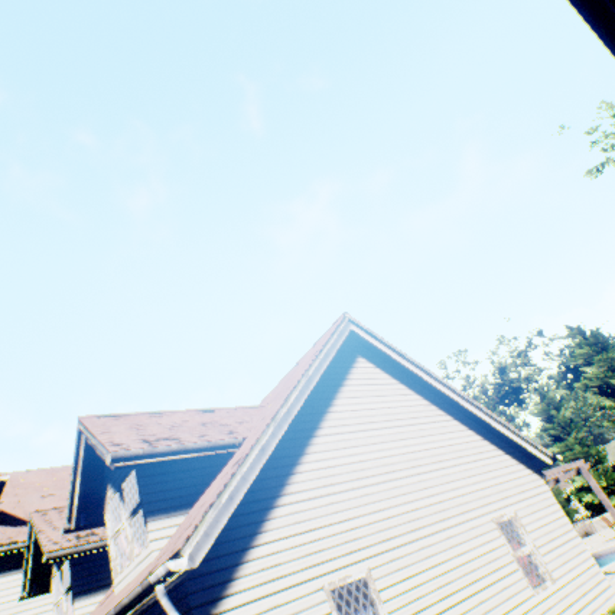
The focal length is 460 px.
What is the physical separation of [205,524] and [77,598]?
7.02 meters

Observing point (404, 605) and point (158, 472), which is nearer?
point (404, 605)

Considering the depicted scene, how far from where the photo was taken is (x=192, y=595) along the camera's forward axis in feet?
19.6

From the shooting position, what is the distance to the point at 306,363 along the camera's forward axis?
33.8 feet

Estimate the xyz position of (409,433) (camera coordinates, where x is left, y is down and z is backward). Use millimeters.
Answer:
(-2332, 2909, -10555)

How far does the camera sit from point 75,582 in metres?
10.7

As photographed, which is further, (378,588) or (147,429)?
(147,429)

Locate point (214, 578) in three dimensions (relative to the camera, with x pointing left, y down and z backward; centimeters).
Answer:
(127, 371, -626)

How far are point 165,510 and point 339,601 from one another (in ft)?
10.8

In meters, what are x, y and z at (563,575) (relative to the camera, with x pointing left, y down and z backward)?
(-5.76, 6.03, -10.30)

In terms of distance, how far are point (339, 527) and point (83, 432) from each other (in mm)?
5385

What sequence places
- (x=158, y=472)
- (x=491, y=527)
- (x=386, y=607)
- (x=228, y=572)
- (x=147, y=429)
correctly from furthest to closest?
(x=491, y=527) > (x=147, y=429) > (x=158, y=472) > (x=386, y=607) > (x=228, y=572)

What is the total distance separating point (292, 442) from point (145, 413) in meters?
3.57

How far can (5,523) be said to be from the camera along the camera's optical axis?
14.4 m

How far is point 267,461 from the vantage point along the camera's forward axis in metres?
7.96

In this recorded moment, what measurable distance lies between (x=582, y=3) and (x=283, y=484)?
25.9ft

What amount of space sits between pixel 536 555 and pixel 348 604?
536cm

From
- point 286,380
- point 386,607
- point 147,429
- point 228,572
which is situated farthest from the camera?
point 286,380

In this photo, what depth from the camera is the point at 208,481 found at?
8.73 m

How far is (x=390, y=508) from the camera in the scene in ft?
28.8

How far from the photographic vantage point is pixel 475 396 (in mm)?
52058

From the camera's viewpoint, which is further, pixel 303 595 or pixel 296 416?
pixel 296 416

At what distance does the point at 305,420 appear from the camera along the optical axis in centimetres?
906
